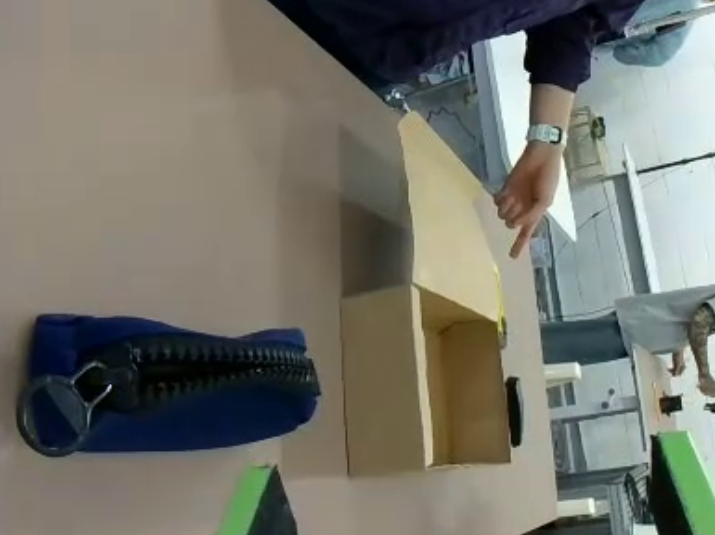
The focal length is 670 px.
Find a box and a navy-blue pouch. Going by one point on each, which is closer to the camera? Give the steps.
Box: at (409, 337), depth ≈ 64.3 cm
Navy-blue pouch: at (116, 383), depth ≈ 31.9 cm
Comparison: 31.9 < 64.3
Closer: navy-blue pouch
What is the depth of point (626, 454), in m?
3.956
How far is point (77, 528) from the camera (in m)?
0.343
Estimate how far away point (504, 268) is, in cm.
119.4
